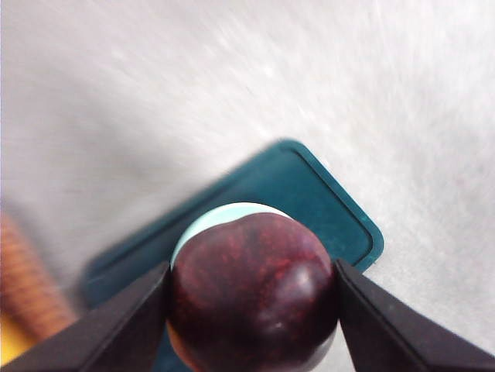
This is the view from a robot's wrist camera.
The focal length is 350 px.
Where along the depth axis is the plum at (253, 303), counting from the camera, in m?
Roughly 0.099 m.

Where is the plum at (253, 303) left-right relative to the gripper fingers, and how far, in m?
Left: 0.001 m.

